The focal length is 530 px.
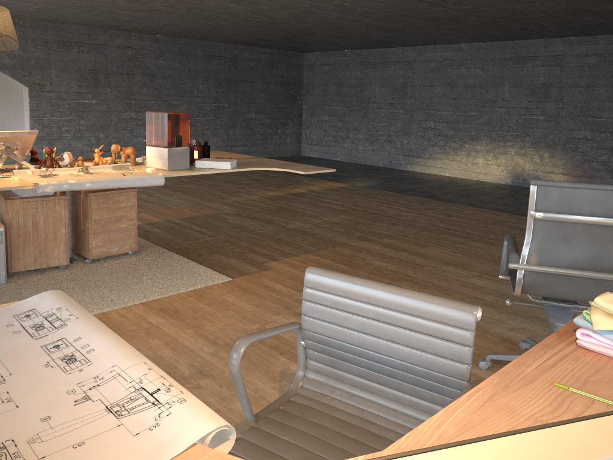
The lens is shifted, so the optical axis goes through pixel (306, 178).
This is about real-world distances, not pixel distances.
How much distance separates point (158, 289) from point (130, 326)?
1.90ft

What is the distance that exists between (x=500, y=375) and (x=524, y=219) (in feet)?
18.5

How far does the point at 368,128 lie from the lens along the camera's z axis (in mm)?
12059

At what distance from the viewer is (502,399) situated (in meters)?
1.07

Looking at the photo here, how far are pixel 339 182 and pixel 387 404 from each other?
7.35 metres

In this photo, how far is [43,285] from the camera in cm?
362

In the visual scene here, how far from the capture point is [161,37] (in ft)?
34.9

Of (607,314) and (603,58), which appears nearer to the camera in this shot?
(607,314)

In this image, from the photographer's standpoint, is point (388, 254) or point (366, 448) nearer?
point (366, 448)

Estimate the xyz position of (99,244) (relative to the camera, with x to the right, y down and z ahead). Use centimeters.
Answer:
(-162, 51, 411)

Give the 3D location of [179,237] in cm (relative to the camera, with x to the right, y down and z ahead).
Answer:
(-120, 56, 500)

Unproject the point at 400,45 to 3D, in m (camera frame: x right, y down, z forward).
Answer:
(1.95, -2.75, 10.95)

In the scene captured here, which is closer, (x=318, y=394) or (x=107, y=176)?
(x=318, y=394)

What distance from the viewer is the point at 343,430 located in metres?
1.34

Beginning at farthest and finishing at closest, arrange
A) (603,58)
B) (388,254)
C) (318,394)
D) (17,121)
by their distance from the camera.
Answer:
(17,121) > (603,58) > (388,254) > (318,394)

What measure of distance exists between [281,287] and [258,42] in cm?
834

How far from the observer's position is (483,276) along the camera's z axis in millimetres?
4165

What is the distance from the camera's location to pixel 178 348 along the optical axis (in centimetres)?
280

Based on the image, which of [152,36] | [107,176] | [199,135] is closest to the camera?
[107,176]

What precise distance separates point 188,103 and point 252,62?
1.96m

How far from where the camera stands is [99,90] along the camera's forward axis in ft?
32.5

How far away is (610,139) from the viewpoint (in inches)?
334

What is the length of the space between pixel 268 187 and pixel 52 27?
4902mm
